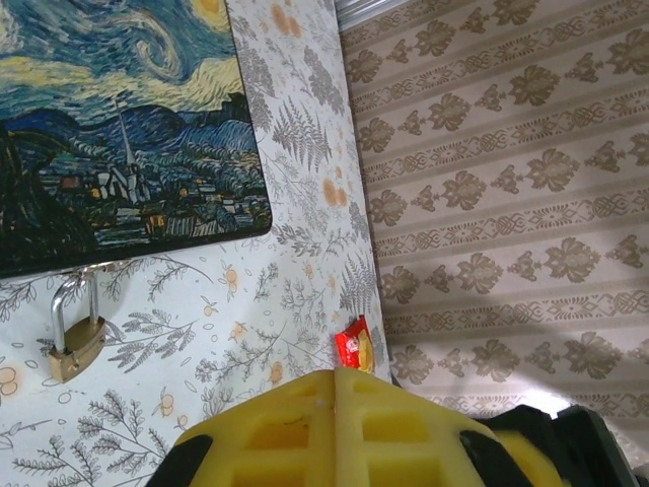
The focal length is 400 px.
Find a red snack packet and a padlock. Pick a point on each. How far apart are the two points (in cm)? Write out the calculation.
Red snack packet: at (355, 347), depth ≈ 49.3 cm
Padlock: at (77, 347), depth ≈ 19.8 cm
Gap across the image ≈ 17.8 cm
Depth gap = 49.3 - 19.8 = 29.5 cm
Total distance = √(gap across the image² + depth gap²) = √(17.8² + 29.5²) = 34.5 cm
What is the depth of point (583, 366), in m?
0.575
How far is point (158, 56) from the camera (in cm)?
20.1
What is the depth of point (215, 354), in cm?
31.5
